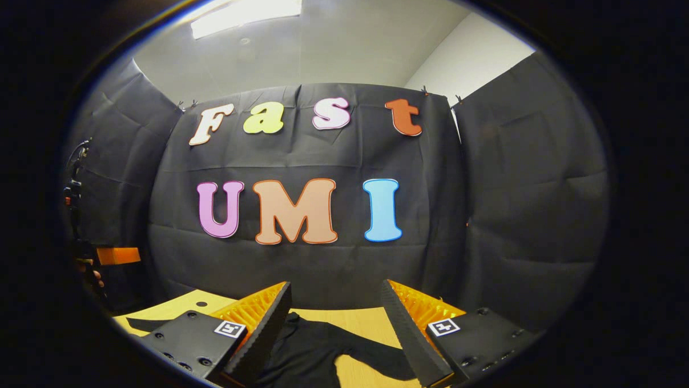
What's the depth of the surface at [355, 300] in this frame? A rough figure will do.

27 in

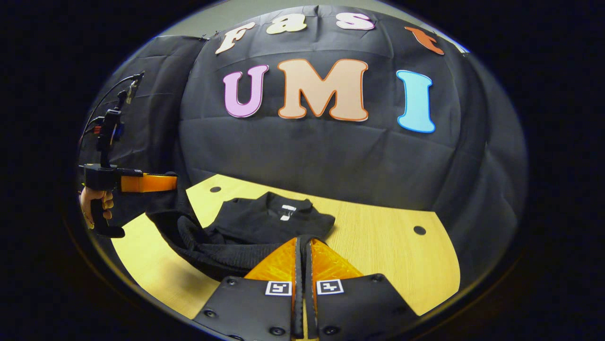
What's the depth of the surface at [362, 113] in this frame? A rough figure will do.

19 in

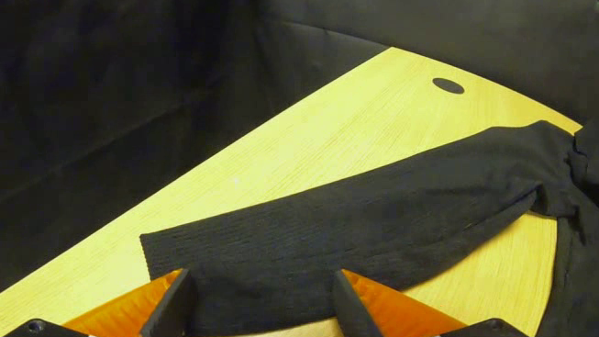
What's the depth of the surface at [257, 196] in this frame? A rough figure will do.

8 in

